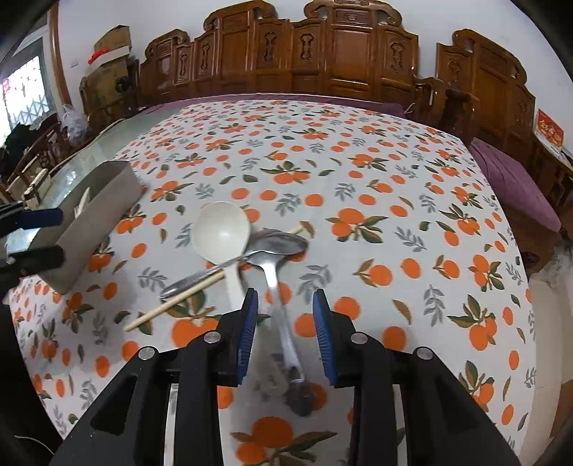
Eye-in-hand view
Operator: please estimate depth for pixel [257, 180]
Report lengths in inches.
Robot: Its depth is about 10.7 in.
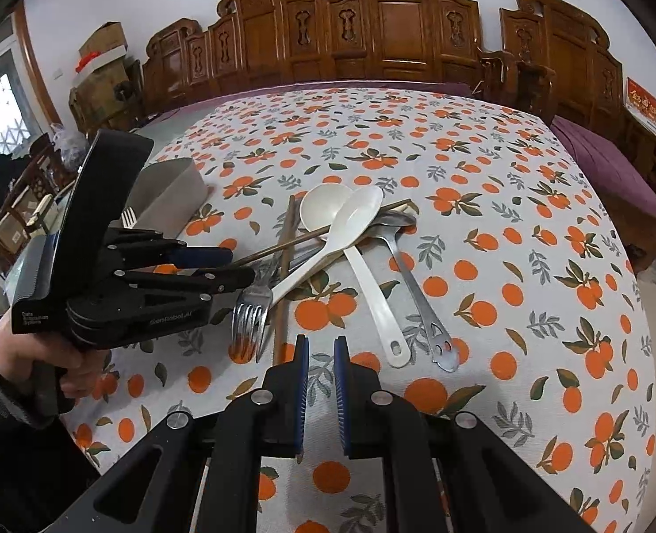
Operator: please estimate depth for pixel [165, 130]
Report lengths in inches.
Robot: Its depth is about 25.1 in.
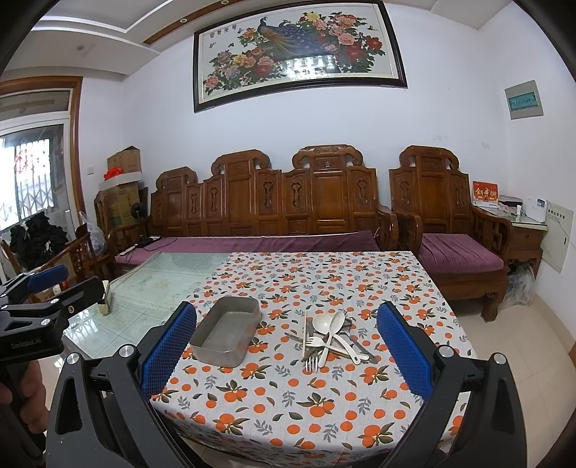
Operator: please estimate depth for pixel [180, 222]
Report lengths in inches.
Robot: Its depth is about 75.8 in.
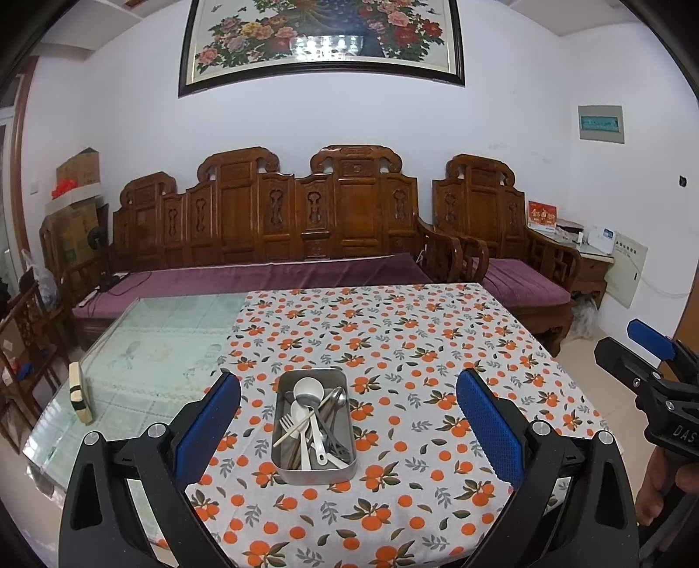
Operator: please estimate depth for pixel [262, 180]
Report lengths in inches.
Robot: Its depth is about 54.8 in.
